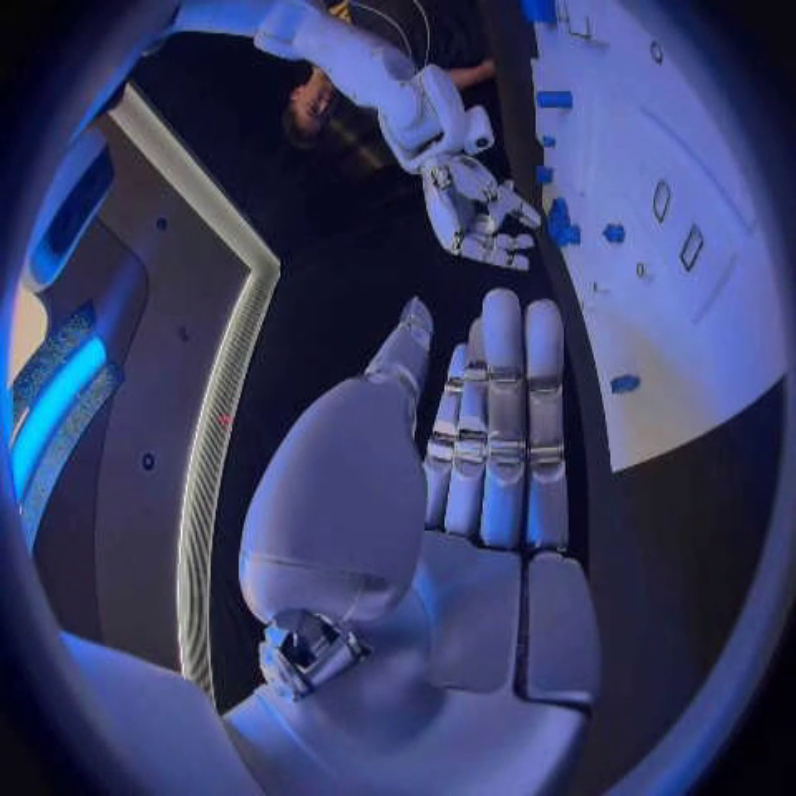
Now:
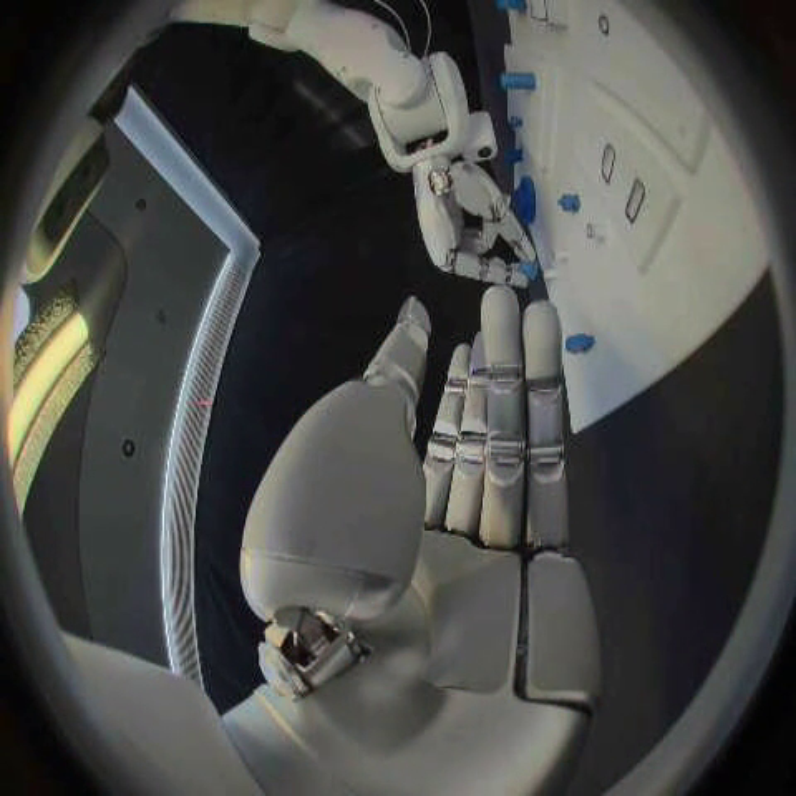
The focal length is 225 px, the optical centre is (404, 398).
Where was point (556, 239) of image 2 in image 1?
[596, 269]
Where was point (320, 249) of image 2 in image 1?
[341, 269]
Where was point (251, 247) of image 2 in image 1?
[271, 267]
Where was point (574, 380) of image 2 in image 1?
[617, 420]
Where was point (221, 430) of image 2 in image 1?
[241, 447]
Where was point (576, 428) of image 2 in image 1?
[616, 467]
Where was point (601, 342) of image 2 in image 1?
[647, 384]
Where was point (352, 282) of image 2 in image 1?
[374, 303]
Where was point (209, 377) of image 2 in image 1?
[231, 393]
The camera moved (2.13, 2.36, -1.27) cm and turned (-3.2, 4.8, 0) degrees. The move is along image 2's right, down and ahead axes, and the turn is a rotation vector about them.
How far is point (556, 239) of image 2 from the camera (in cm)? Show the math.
In image 1: (596, 269)
Lens distortion: too large to triangulate
Depth by eye: about 21.2 cm
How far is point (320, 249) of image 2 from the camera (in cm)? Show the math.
In image 1: (341, 269)
Lens distortion: too large to triangulate
Depth by eye: about 116.4 cm
